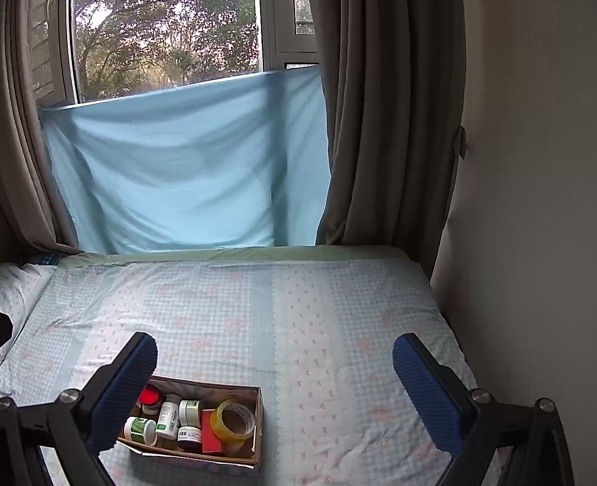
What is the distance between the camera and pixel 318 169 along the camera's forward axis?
1.10m

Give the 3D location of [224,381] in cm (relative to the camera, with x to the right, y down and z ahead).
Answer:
(-17.6, 33.7, 60.2)

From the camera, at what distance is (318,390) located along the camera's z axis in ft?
1.95

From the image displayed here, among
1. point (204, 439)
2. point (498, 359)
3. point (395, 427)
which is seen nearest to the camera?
point (204, 439)

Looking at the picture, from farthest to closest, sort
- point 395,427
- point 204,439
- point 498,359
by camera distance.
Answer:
point 498,359
point 395,427
point 204,439

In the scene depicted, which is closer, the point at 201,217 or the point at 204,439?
the point at 204,439

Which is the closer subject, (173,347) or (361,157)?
(173,347)

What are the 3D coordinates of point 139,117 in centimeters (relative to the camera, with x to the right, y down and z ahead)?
(-62.0, -51.3, 90.0)

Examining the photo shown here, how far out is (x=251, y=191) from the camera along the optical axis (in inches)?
44.82

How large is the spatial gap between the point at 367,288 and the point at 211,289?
0.50m

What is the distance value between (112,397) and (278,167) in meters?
1.08

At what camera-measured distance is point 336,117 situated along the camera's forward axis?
821mm

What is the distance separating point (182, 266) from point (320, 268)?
0.49 metres

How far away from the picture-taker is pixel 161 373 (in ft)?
1.97

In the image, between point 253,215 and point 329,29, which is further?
point 253,215

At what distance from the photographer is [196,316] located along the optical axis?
0.77m

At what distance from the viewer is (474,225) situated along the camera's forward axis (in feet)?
2.65

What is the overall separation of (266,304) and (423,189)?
0.70 meters

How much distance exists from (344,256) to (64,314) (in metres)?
1.06

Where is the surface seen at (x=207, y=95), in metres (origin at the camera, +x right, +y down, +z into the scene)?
(-0.325, -0.554, 0.898)

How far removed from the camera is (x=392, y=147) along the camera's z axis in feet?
2.81

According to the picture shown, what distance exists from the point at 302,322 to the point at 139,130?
0.95m

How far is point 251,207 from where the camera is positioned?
1.19m
